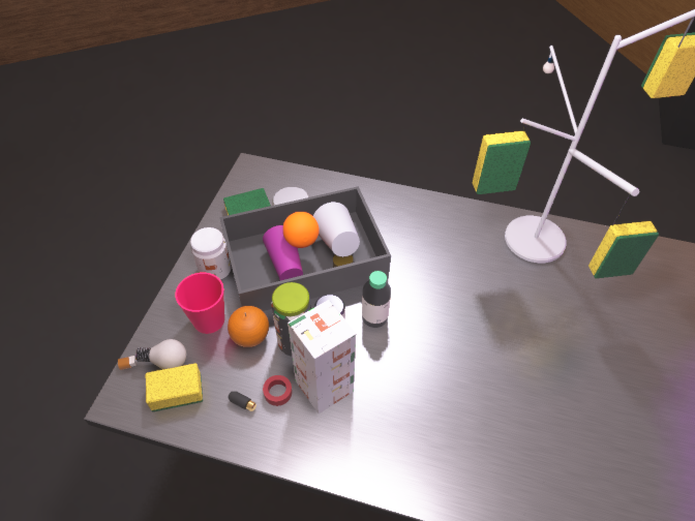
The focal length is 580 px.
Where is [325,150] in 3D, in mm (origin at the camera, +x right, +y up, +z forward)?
(-101, 494, 2574)

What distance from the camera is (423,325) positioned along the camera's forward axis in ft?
3.63

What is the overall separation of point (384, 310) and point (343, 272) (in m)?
0.11

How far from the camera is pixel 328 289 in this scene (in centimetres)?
113.7

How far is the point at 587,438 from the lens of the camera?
973mm

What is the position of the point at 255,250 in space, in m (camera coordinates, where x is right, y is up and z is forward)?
(-0.194, 0.021, 1.212)

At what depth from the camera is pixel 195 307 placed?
110.3cm

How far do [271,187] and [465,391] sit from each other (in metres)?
0.64

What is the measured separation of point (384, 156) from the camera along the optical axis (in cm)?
255.2

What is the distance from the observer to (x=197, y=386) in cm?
97.9

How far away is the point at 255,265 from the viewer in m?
1.19

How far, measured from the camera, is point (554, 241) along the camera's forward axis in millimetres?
1222

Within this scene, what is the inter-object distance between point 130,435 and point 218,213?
51.2 cm

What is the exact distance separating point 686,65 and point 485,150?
337mm

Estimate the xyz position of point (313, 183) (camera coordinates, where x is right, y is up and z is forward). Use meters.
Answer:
(-0.079, 0.180, 1.343)

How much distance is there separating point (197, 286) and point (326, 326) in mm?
328

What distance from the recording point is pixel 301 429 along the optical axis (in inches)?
38.42

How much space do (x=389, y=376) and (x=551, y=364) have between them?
0.981ft
